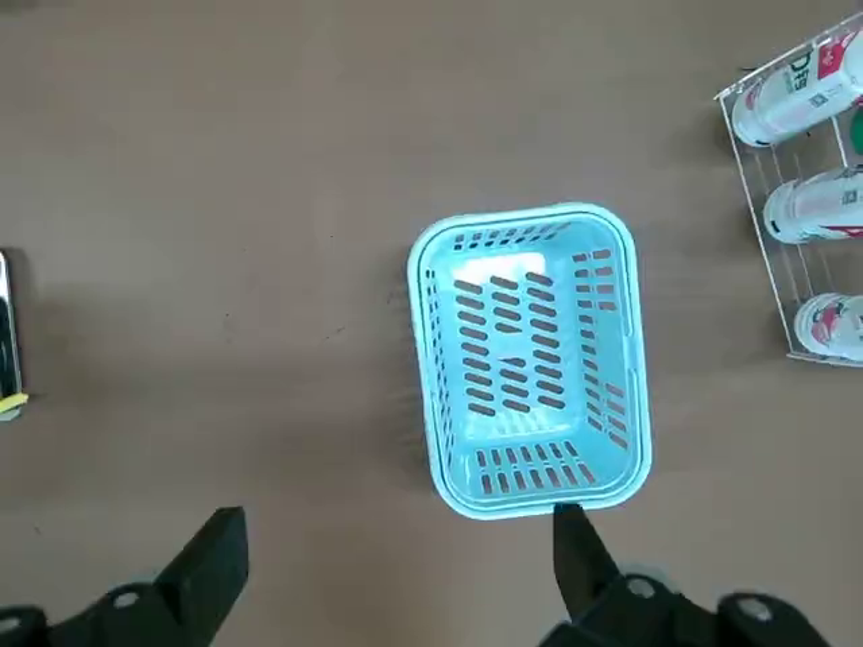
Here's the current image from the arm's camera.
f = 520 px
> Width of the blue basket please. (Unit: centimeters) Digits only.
19.8
